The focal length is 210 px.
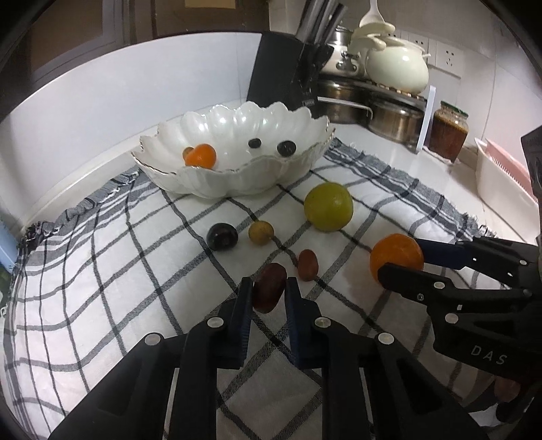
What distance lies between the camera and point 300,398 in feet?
0.321

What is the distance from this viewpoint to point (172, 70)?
0.990 ft

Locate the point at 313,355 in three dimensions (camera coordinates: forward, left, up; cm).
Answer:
(6.0, -1.5, -4.6)

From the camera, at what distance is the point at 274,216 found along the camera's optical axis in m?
0.225

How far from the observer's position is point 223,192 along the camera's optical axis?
8.46 inches

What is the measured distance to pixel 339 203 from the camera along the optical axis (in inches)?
7.19

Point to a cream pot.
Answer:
(396, 66)

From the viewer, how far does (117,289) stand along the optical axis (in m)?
0.155

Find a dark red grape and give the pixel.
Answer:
(269, 287)

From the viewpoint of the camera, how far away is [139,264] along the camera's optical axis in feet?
0.586

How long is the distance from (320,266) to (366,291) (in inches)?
1.86

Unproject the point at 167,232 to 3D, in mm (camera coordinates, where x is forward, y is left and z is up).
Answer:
(211, 114, -13)

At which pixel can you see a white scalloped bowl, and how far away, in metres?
(237, 176), 0.186 metres

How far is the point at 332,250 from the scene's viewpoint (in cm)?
19.0

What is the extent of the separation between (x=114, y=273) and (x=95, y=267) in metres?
0.038

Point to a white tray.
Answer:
(501, 180)

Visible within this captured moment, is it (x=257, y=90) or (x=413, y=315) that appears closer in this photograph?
(x=413, y=315)

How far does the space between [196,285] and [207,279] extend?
11 millimetres

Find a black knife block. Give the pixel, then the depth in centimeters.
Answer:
(288, 68), 30.7 centimeters

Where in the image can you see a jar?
(449,134)

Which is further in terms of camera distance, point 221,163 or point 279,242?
point 221,163

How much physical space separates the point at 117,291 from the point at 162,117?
0.346m

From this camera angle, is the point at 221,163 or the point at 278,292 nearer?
the point at 278,292
